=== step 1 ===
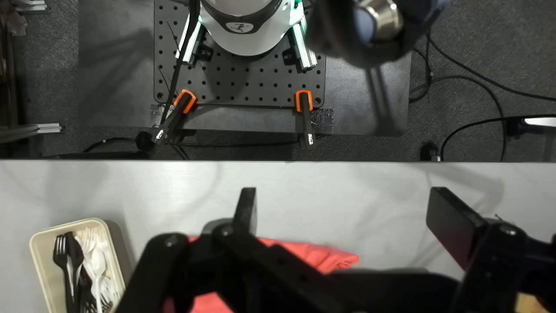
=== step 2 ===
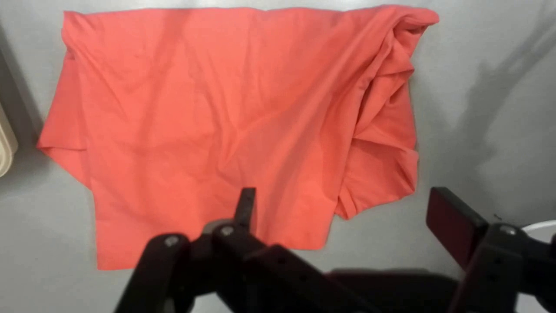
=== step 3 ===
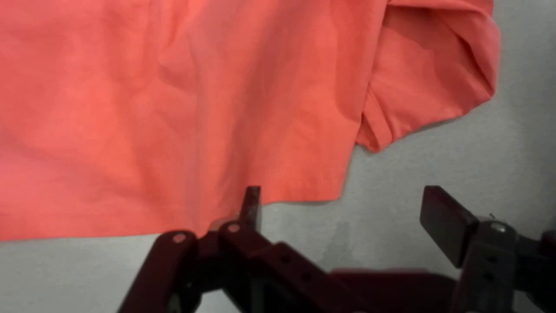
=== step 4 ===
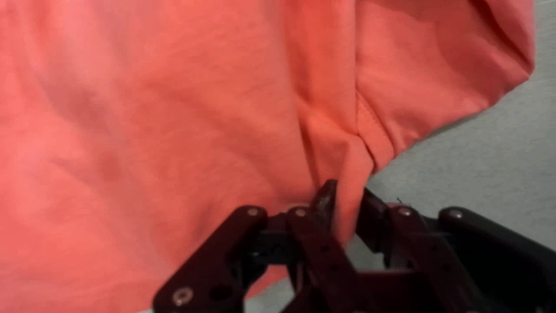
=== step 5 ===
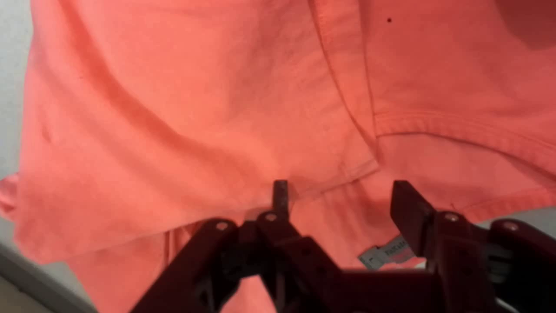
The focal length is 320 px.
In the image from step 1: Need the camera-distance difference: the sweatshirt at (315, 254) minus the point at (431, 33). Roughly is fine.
-0.7 m
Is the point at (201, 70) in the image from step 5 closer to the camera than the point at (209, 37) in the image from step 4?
no
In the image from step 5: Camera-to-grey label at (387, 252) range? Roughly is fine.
0.2 m
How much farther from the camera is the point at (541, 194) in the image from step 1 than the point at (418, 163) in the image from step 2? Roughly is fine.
0.3 m
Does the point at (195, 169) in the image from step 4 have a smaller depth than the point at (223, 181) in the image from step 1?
yes
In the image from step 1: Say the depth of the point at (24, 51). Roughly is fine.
1.3 m
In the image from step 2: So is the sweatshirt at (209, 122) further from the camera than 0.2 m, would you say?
yes
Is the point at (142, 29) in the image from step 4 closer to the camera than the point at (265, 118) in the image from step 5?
yes
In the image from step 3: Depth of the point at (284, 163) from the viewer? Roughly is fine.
0.2 m
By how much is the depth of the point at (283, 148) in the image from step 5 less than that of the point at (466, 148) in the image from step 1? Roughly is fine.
1.2 m
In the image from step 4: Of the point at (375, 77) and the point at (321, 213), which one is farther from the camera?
the point at (375, 77)
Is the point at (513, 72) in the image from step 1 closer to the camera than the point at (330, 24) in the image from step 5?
no
